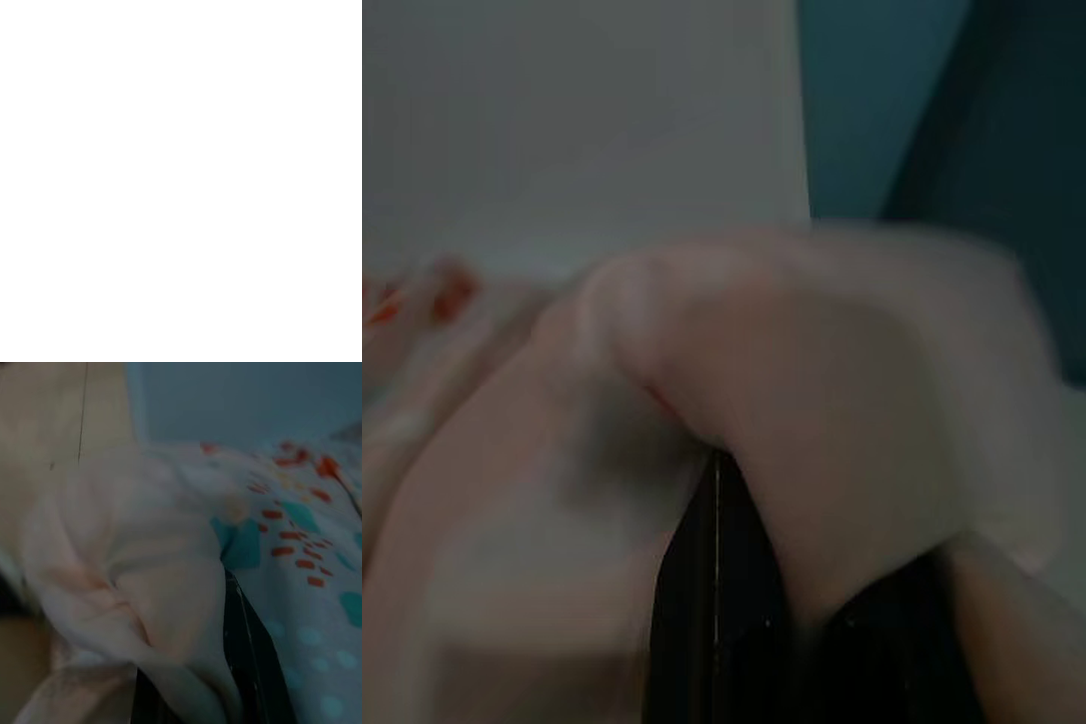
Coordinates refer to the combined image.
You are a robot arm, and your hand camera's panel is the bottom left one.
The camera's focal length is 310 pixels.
1. Which is closer to where the photo was taken from, the spot at pixel (x=324, y=590) or the spot at pixel (x=346, y=702)?
A: the spot at pixel (x=346, y=702)
B: the spot at pixel (x=324, y=590)
A
2. Next: the pillow near (x=161, y=589) or the spot at pixel (x=285, y=586), which is closer to the camera?
A: the spot at pixel (x=285, y=586)
B: the pillow near (x=161, y=589)
B
3. The spot at pixel (x=346, y=702) is how far from the pillow near (x=161, y=589)?
A: 53 mm
B: 34 mm
A
4. What depth does the camera see the spot at pixel (x=69, y=547) at?
A: 374 mm
B: 107 mm
C: 200 mm
D: 699 mm
B
5. What's the 3D distance the spot at pixel (x=200, y=501) to the spot at pixel (x=176, y=703)?
A: 214 mm
B: 44 mm
C: 75 mm
D: 126 mm
C
6. Compute the depth of the spot at pixel (x=174, y=540) in camera coordinates.
A: 93 mm
B: 181 mm
C: 354 mm
A
7. Distance of the spot at pixel (x=176, y=703) from the lens?
A: 214 mm
B: 400 mm
C: 61 mm
D: 115 mm
C
